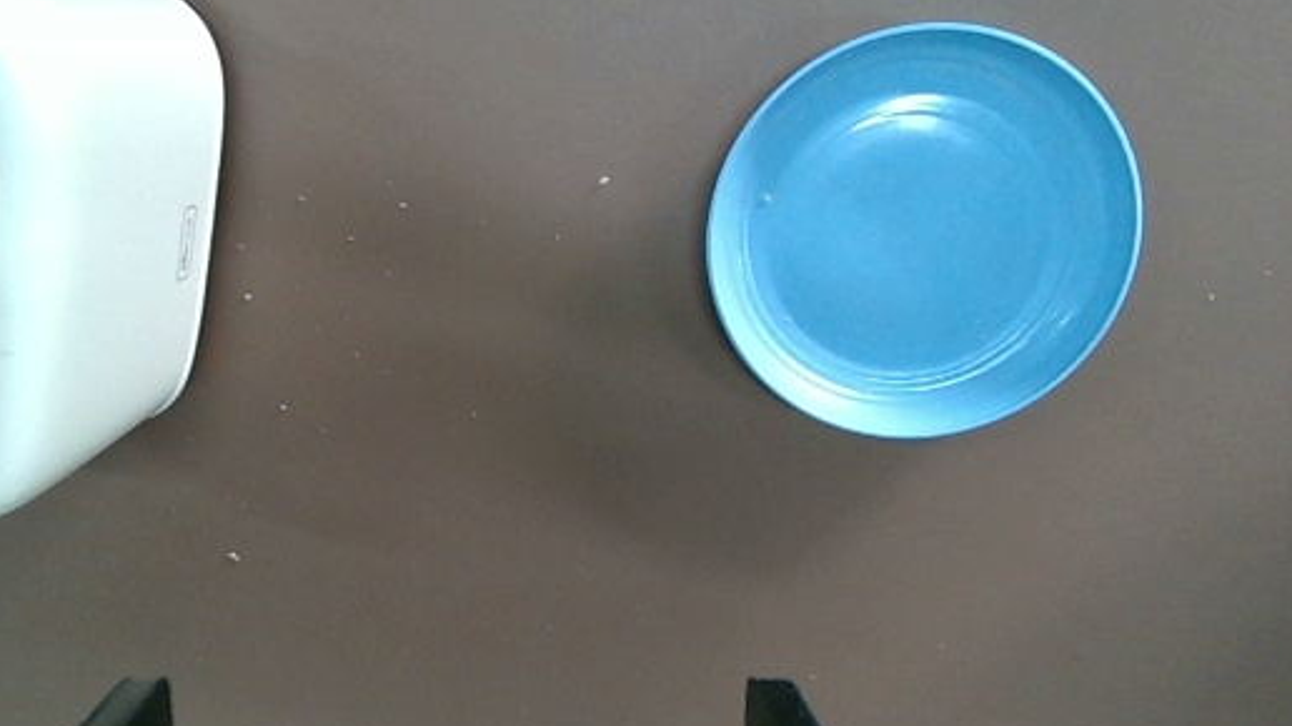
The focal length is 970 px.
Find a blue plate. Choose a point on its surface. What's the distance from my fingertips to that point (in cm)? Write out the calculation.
Where the fingertips would meet: pixel (463, 697), depth ≈ 16.4 cm
Blue plate: pixel (930, 219), depth ≈ 47.0 cm
Forward = object depth - fingertip depth = 47.0 - 16.4 = 30.6 cm
Right of the fingertips ≈ 20.8 cm
Down from the fingertips ≈ -11.7 cm
Distance = √(forward² + right² + down²) = √(30.6² + 20.8² + (-11.7)²) = 38.8 cm
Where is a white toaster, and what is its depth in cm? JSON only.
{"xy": [28, 101], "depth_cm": 33.9}
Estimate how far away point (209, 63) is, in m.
0.47
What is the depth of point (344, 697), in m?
0.59
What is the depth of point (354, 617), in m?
0.57
